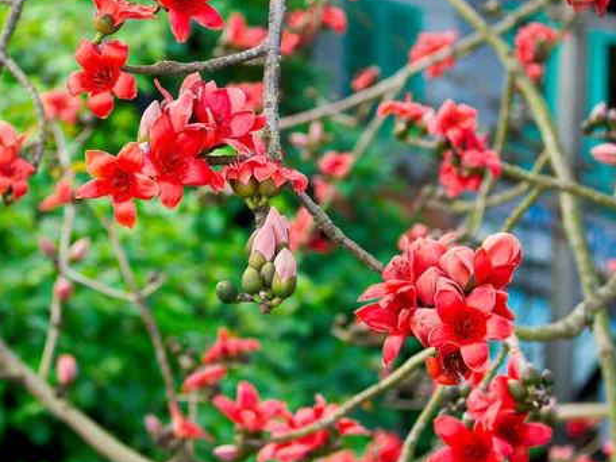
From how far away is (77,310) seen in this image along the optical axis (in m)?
2.65

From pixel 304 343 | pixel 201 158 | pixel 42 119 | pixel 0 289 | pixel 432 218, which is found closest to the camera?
pixel 201 158

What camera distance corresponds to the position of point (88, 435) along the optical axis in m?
1.72

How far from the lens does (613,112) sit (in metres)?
1.45

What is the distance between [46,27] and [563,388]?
397 cm

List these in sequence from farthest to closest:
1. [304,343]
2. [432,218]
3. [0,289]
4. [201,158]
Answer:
1. [432,218]
2. [304,343]
3. [0,289]
4. [201,158]

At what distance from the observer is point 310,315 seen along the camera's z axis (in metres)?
3.79

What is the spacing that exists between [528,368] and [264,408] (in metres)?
0.51

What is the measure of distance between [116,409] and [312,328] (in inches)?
48.6

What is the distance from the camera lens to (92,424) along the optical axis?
174 centimetres

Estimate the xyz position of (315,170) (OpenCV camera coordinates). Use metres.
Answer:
(0.04, -0.29, 4.43)

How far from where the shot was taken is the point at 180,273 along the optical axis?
2.93m

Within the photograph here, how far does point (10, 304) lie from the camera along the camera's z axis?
2.66 m

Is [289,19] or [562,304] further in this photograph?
[562,304]

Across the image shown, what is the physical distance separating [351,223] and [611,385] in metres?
3.24

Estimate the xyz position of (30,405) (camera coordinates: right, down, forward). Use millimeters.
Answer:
(-777, 490, 2597)

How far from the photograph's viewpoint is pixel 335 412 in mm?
1192

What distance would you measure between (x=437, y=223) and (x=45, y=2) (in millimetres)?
2938

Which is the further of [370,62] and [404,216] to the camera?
[370,62]

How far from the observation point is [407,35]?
6691mm

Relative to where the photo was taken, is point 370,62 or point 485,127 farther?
point 370,62

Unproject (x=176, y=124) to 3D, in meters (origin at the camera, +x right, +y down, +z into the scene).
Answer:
(-0.10, -0.08, 0.73)

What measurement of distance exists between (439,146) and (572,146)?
14.7 ft
